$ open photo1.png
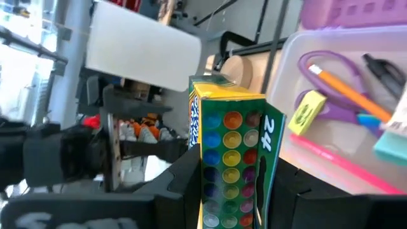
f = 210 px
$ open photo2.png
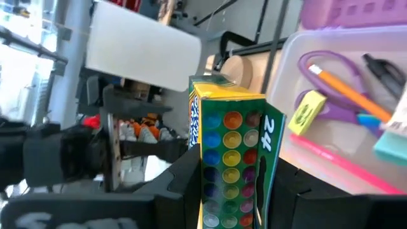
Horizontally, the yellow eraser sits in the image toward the right.
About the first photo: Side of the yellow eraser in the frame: right.
